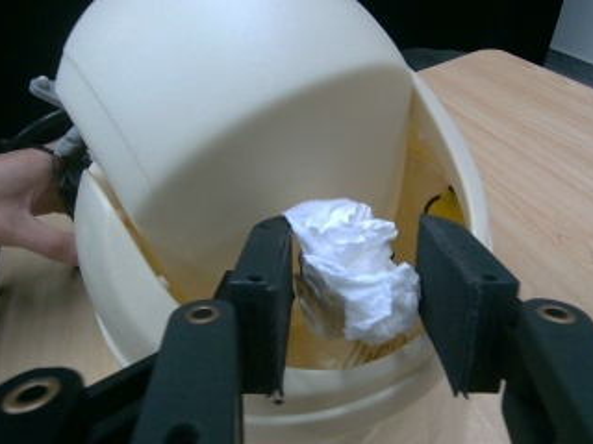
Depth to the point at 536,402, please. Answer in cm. 5.9 centimetres
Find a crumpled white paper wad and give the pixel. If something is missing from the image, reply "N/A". 353,265
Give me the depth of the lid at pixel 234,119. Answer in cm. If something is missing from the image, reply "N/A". 9.3 centimetres
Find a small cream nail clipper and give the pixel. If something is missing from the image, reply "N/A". N/A
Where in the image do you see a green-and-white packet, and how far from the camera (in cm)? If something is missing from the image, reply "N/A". N/A
